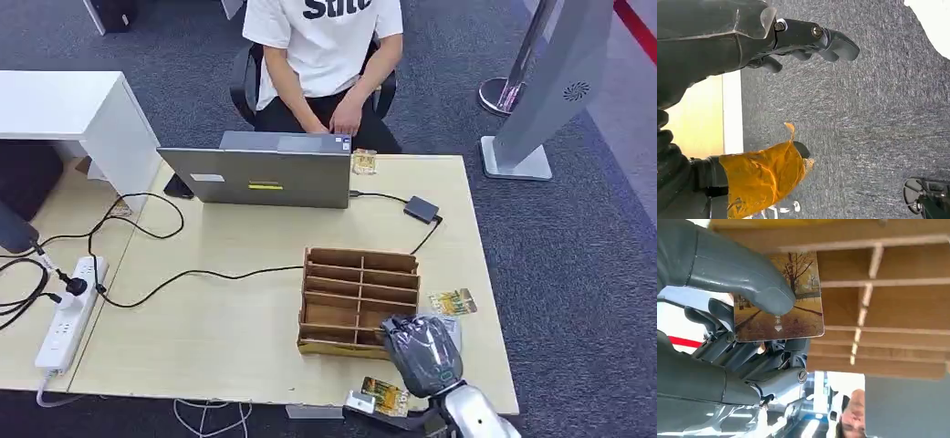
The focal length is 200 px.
Query: Depth-wise, the surface at (903, 373) or the surface at (948, 258): which comes first?
Result: the surface at (948, 258)
Query: Guess how far the surface at (936, 414) is from the lens.
Result: 33.4 cm
Query: Which one is less deep in the scene, the surface at (926, 360) or the surface at (912, 304)?
Result: the surface at (912, 304)
Query: Work out whether the surface at (798, 266) or the surface at (899, 326) is the more distant one.
Result: the surface at (899, 326)
Query: How far is the surface at (926, 360) to the surface at (936, 414)?
Result: 19.4 cm
Query: How far apart are the surface at (899, 326) and the surface at (798, 266) in real space, point to point?
Result: 9.7 cm
Query: Distance between the surface at (948, 258) and the surface at (912, 304) please
Result: 5.4 cm
